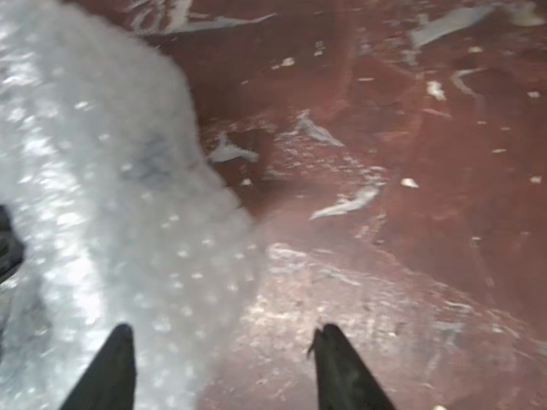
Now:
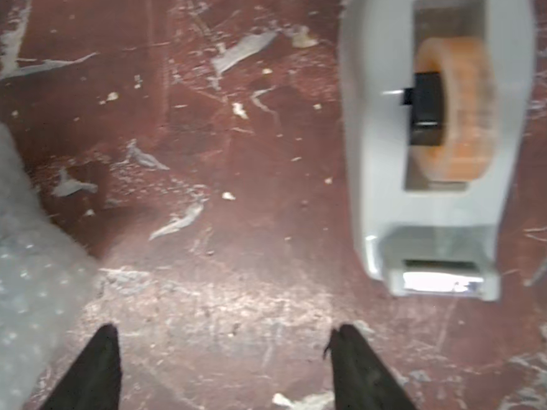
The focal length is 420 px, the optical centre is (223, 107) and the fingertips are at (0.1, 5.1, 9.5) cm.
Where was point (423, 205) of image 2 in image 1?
out of view
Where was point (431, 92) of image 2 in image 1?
out of view
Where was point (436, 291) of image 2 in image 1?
out of view
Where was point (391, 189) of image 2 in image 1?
out of view
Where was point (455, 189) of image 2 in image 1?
out of view
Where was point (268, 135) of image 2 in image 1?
[468, 121]
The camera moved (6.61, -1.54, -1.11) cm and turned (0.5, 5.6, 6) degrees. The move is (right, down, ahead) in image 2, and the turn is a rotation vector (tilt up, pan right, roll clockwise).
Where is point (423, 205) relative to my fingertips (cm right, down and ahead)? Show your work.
In image 1: out of view, so can't triangulate
Depth by eye ≈ 16.2 cm
Right of the camera ≈ 7.7 cm
Down from the camera ≈ 3.5 cm
Offset = (right, down, depth) − fingertips = (7.7, 3.5, 16.2) − (0.1, 5.1, 9.5) = (7.6, -1.6, 6.7) cm
Between the fingers? no
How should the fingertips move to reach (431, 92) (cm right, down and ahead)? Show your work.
In image 1: out of view, so can't triangulate
Depth by eye ≈ 13.8 cm
Right of the camera = (x − centre x) × depth / focal length = (431 − 223) × 13.8 / 420 = 6.8 cm
Down from the camera = (y − centre y) × depth / focal length = (92 − 107) × 13.8 / 420 = -0.5 cm
Offset = (right, down, depth) − fingertips = (6.8, -0.5, 13.8) − (0.1, 5.1, 9.5) = (6.7, -5.6, 4.3) cm
Between the fingers? no
